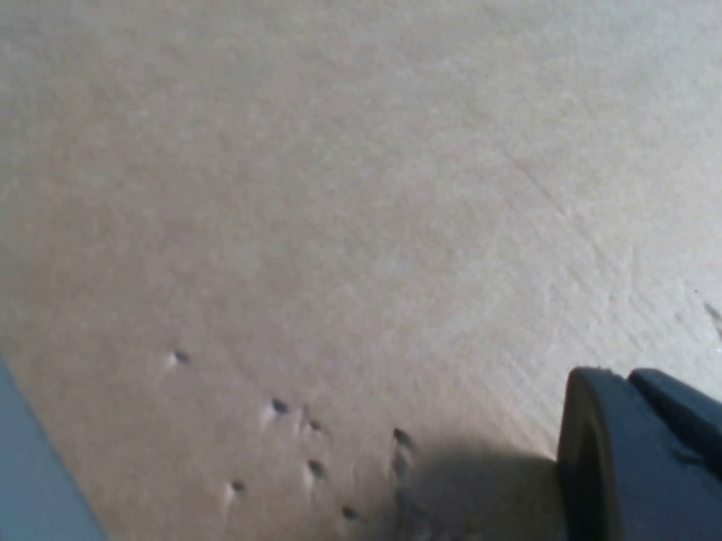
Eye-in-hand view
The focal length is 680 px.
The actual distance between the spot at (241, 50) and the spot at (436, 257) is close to 6.6cm.
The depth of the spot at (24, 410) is 10.2cm.
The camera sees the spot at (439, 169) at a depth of 15.8cm.
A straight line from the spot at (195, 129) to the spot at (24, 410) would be 6.6cm long.
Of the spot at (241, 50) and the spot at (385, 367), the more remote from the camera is the spot at (241, 50).
